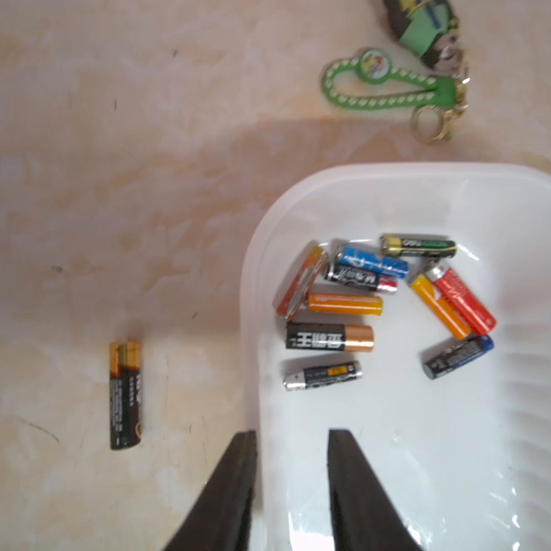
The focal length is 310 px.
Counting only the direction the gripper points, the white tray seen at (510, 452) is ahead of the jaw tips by six centimetres.
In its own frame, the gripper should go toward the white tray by thirteen centimetres to the right and eight centimetres down.
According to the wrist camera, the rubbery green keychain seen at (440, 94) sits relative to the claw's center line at nine centimetres up.
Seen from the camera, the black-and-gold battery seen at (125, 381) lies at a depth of fifteen centimetres.
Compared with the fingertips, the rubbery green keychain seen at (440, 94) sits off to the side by ten centimetres to the right.
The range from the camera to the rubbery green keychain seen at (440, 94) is twenty centimetres.
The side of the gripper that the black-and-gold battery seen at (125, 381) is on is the left.
